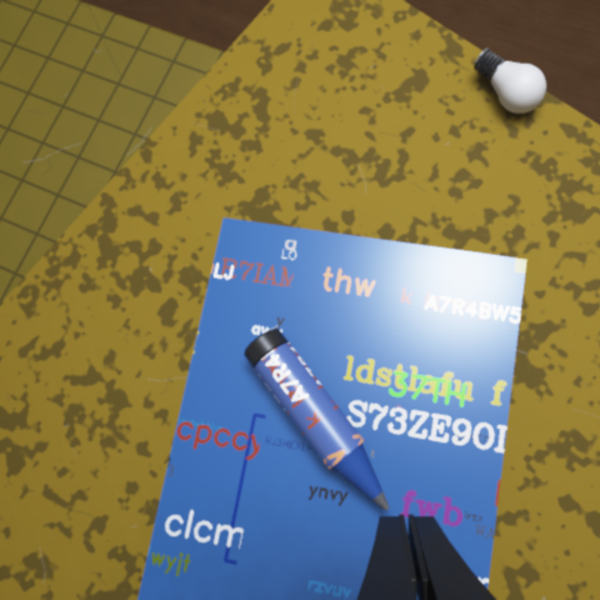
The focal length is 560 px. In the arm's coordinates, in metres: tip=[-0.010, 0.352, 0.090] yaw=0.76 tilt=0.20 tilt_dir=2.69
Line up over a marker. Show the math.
Marker: at (314, 411)
Spot straight below the gripper: (405, 479)
Offset right in the image ≈ -0.037 m
Offset up in the image ≈ 0.028 m
Image right, in the arm's axes = (cos(yaw), sin(yaw)) = (cos(0.76), sin(0.76)) = (0.725, 0.689)
Image up, in the arm's axes = (-sin(yaw), cos(yaw)) = (-0.689, 0.725)
Move = offset right · image right + offset up · image up = -0.037 · (0.725, 0.689) + 0.028 · (-0.689, 0.725) = (-0.046, -0.005) m
New position = tip + move = (-0.010, 0.352) + (-0.046, -0.005) = (-0.056, 0.347) m
Length of the move = √((-0.046)² + (-0.005)²) = 0.046 m
Lined up already (within 0.02 m)? 0.046 ≥ 0.02, so no
